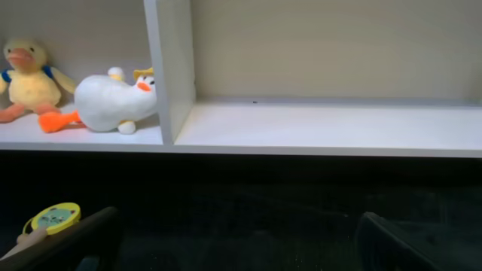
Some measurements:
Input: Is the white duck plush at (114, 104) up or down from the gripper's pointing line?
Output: Down
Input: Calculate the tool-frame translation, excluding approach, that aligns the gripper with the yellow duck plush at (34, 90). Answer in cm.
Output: Left by 30.7 cm, then down by 3.6 cm
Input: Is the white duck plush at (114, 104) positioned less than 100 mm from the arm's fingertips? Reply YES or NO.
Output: NO
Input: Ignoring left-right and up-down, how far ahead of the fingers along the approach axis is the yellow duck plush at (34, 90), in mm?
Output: Approx. 271 mm
